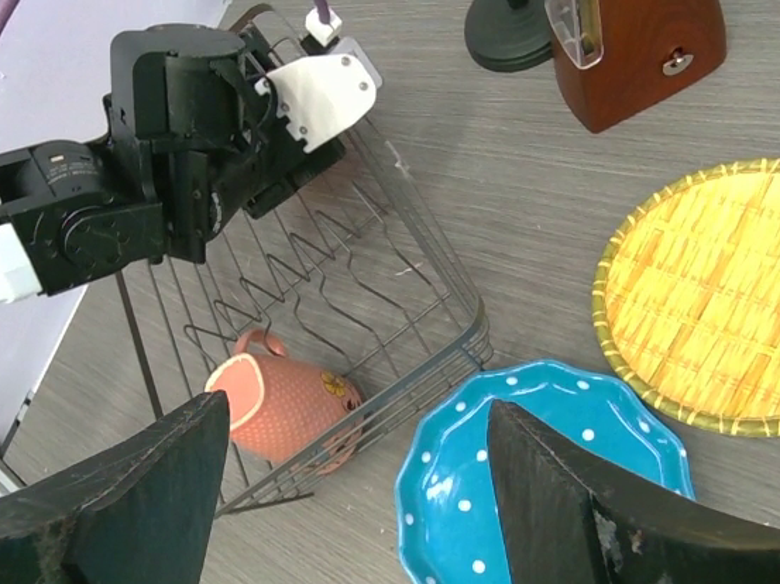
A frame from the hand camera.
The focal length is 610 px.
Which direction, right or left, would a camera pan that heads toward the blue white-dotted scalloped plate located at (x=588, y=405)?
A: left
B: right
B
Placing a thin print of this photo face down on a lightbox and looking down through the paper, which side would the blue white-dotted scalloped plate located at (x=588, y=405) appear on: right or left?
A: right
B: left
B
